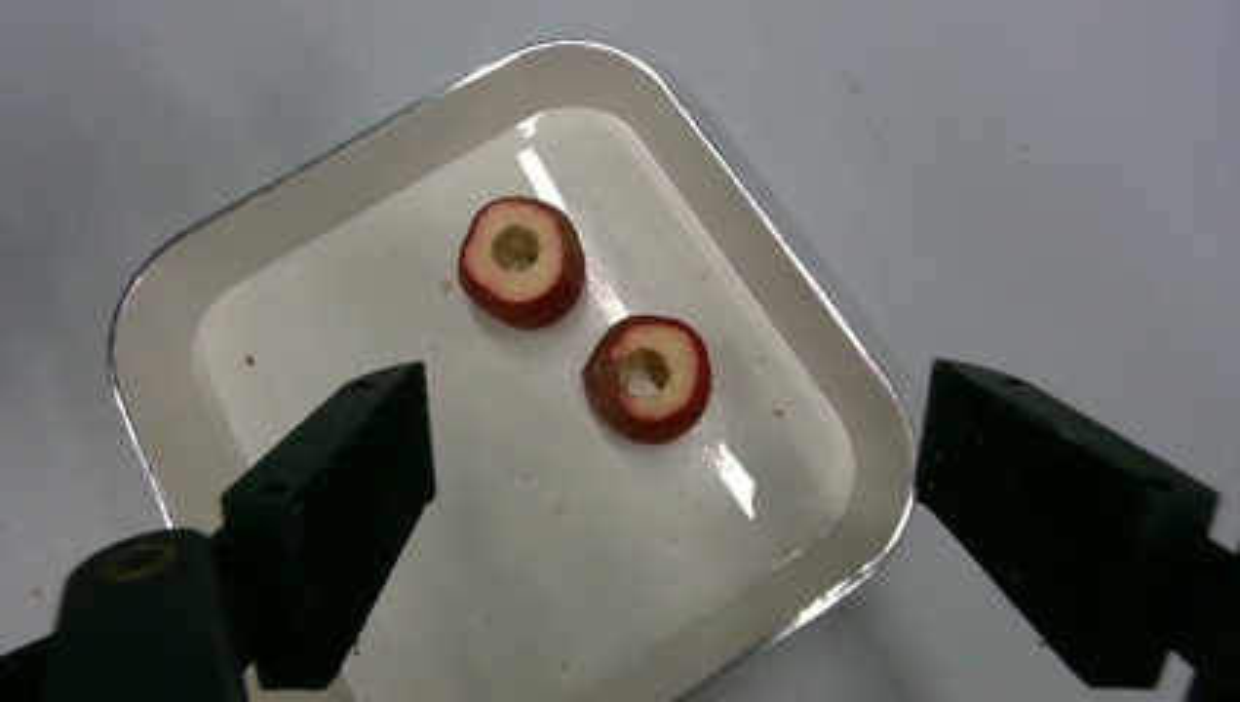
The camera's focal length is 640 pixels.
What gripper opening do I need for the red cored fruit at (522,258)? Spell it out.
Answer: Three centimetres.
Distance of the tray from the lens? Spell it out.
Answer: Fifteen centimetres.
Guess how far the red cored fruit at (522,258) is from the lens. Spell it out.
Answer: Fifteen centimetres.
